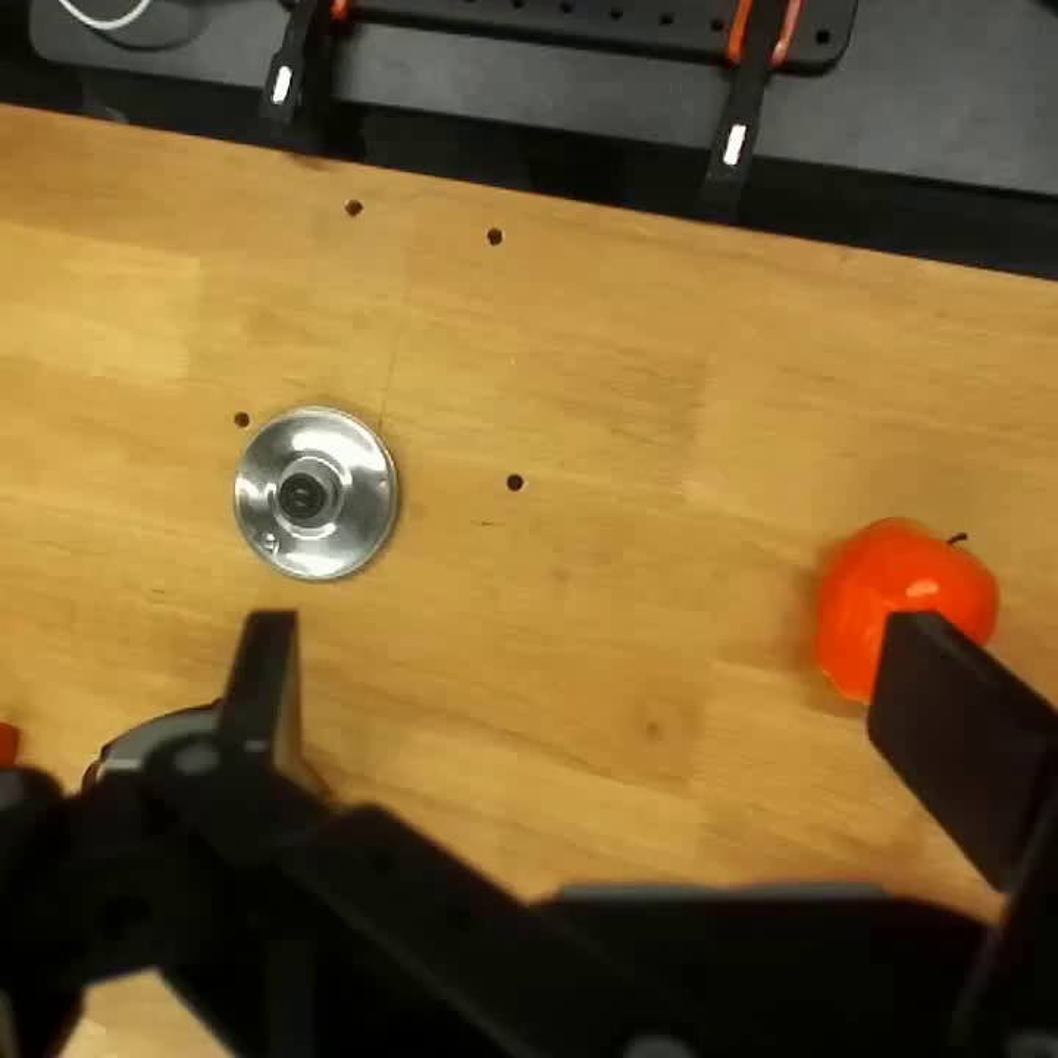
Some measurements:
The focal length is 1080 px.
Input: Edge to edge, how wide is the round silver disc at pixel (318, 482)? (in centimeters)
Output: 9.3 centimeters
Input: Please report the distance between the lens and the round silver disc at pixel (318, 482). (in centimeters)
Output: 58.0 centimeters
